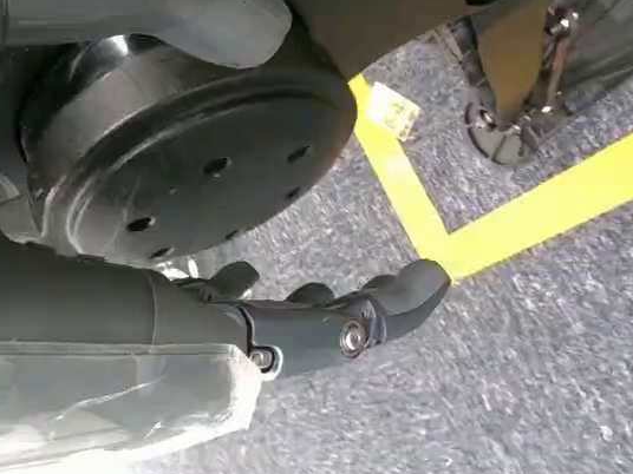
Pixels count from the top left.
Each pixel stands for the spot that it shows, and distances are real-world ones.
Prompt: How distant is pixel (570, 96) from pixel (294, 57)?
Response: Close to 50.8 cm.

Prompt: Which lies at the greater depth: pixel (289, 399) or pixel (586, 267)?
Response: Pixel (289, 399) sits farther back.

Prompt: Taking depth into account, what's the distance between pixel (416, 413) and pixel (432, 423)?
Response: Looks like 3.2 cm.

Prompt: Are the camera and pixel (432, 423) separated by more than 40 cm? (Y/N)
Response: Y

Prompt: What's the camera depth reading for pixel (463, 420)?
Response: Approximately 79.9 cm.

Prompt: distance pixel (463, 420) and pixel (586, 267)
Response: Best guess: 32.3 cm.

